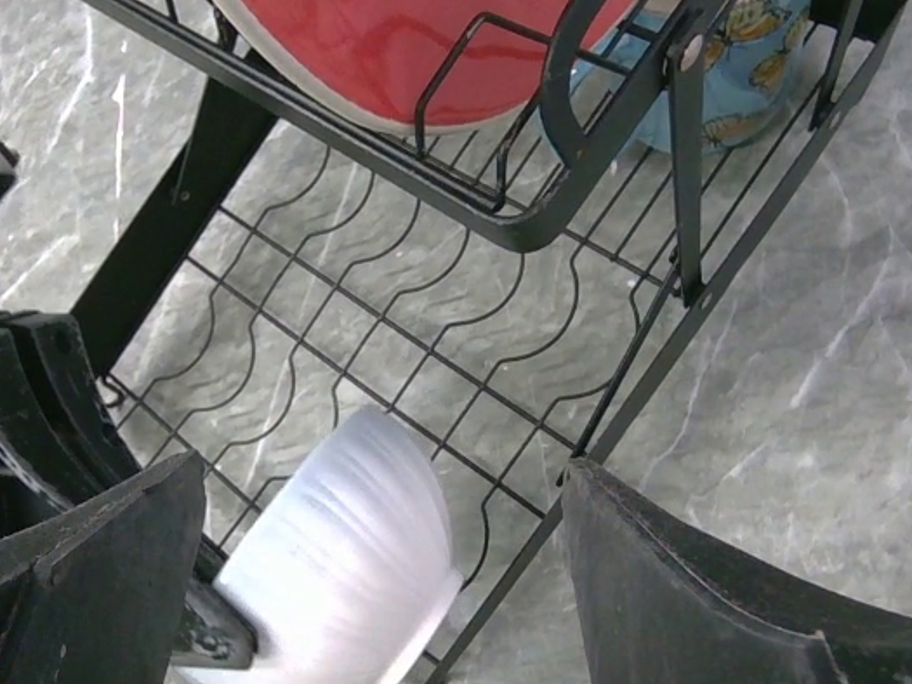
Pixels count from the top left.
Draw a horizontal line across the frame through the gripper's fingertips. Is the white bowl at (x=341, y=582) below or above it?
below
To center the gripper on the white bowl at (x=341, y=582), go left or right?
left
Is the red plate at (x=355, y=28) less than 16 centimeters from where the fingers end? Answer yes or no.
yes
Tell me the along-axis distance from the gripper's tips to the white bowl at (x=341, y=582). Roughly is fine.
approximately 2 centimeters
